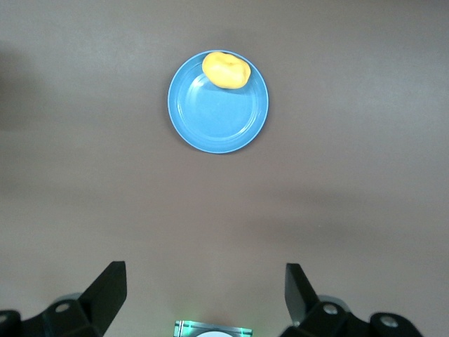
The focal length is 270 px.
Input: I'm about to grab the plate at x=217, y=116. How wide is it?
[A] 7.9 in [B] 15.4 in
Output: [A]
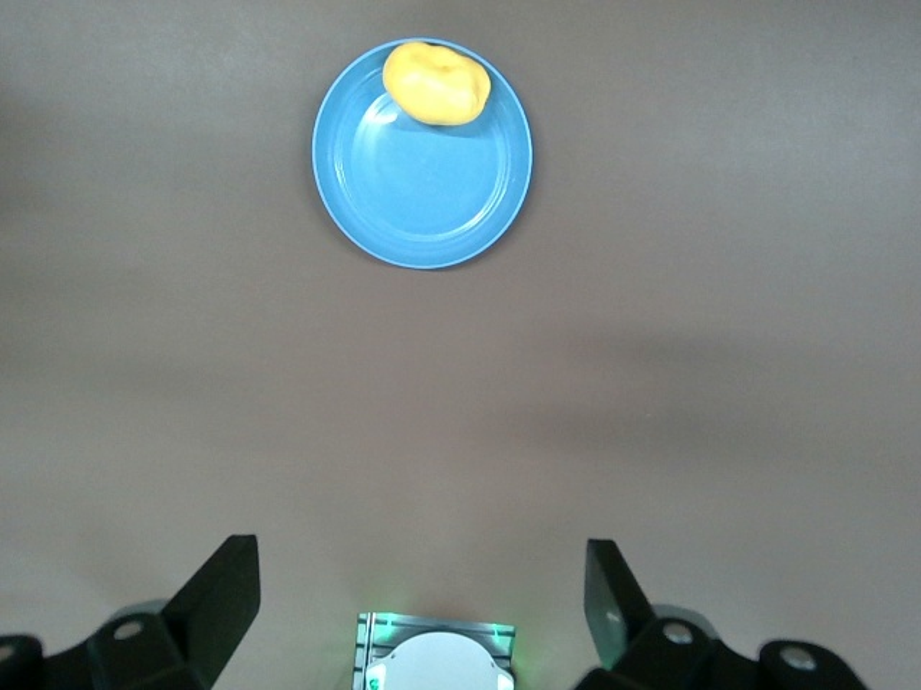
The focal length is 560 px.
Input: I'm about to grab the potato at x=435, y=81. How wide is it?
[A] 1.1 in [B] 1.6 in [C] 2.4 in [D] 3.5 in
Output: [D]
